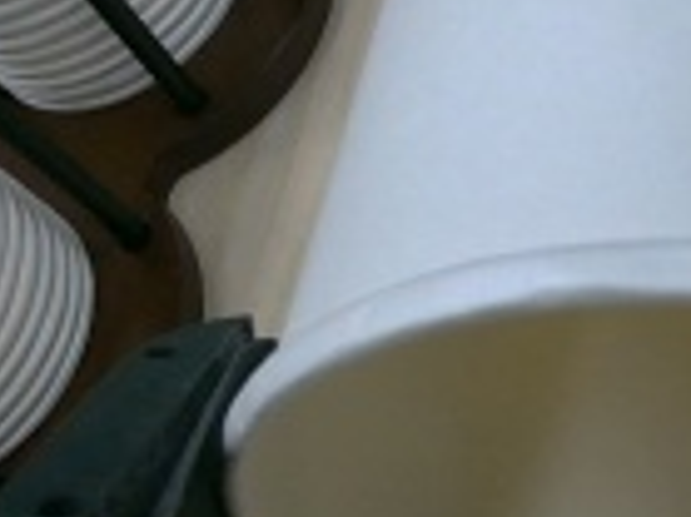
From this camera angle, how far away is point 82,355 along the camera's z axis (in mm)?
248

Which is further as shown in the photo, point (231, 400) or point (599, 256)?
point (231, 400)

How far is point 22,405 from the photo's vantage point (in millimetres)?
237

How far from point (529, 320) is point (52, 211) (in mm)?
213

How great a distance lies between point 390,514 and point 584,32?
0.036m

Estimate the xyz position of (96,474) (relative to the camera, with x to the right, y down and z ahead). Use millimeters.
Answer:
(-15, 14, 71)

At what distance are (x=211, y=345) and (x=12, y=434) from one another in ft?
0.545

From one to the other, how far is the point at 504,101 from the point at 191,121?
0.211m

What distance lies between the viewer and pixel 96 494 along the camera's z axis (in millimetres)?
69

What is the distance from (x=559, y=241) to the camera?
5.8 cm

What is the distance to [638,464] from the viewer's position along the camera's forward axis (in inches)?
2.70

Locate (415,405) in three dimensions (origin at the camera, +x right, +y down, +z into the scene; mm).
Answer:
(5, 9, 68)

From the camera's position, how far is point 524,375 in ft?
0.211

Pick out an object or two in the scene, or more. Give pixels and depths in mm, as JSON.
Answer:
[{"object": "cup", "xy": [628, 181], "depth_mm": 60}]

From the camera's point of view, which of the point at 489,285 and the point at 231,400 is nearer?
the point at 489,285

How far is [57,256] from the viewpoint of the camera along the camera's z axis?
0.245m

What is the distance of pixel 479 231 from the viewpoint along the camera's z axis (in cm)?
6.1

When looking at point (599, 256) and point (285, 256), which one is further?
point (285, 256)
